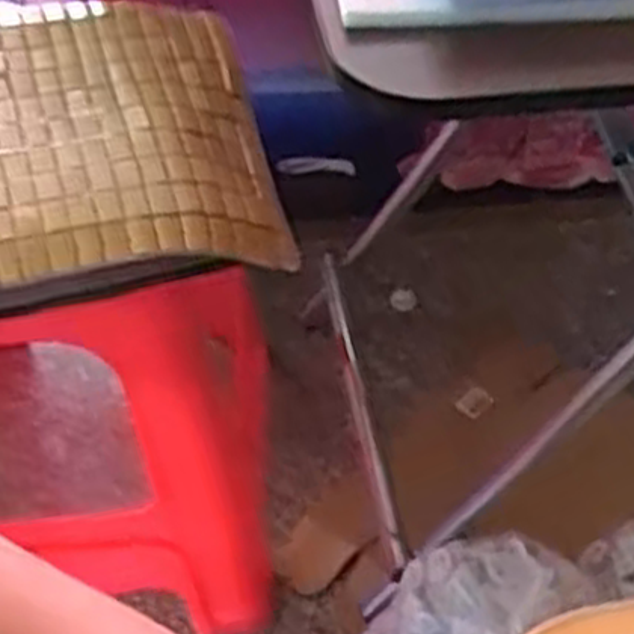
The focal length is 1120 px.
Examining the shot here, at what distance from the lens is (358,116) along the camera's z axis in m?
1.347

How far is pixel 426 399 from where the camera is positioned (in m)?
1.307

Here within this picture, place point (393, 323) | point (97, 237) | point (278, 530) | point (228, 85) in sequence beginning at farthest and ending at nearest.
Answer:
point (393, 323), point (278, 530), point (228, 85), point (97, 237)

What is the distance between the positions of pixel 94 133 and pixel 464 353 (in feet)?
2.137

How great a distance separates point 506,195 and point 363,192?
0.189 metres

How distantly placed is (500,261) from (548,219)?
0.100m

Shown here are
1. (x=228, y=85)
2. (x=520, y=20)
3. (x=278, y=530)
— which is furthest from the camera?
(x=278, y=530)

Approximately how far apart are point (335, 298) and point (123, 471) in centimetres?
31.8

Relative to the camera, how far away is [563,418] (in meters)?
0.907

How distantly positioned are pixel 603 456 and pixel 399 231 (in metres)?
0.409

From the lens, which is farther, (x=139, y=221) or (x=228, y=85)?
(x=228, y=85)

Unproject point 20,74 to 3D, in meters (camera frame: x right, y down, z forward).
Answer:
(-0.231, -0.189, 0.955)

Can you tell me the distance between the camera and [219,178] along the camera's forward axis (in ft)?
2.850

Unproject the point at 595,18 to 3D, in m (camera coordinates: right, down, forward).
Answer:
(0.151, -0.160, 0.605)

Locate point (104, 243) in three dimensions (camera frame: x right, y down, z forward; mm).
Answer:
(-145, -49, 819)

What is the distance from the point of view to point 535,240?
1.529 metres

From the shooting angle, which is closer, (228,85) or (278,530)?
(228,85)

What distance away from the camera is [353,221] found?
4.684ft

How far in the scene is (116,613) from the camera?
1.057 ft

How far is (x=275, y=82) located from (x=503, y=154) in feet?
0.971

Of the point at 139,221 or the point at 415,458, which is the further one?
the point at 415,458

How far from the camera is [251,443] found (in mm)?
1213

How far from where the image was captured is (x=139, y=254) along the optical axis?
32.17 inches
